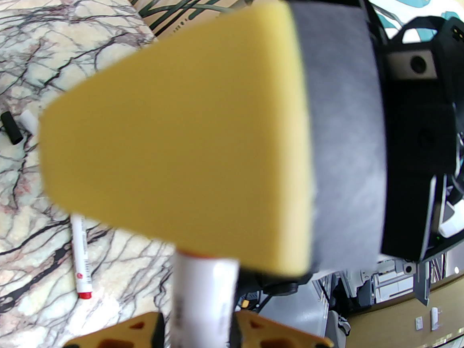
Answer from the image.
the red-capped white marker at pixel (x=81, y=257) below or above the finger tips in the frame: above
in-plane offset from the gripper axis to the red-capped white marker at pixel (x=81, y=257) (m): 0.11 to the left, then 0.09 down
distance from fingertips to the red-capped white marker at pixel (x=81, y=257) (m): 0.19
